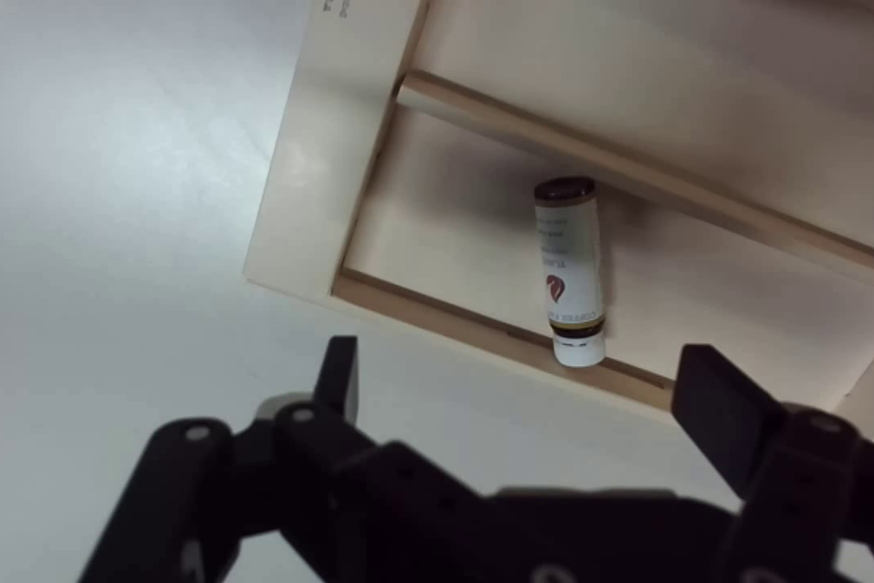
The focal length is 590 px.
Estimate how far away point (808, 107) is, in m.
0.231
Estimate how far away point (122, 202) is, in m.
0.256
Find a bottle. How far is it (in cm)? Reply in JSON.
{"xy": [571, 259], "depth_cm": 24.0}
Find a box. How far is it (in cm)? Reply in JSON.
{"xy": [304, 211], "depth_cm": 23.5}
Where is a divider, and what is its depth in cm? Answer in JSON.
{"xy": [616, 164], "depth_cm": 23.2}
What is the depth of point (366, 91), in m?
0.218
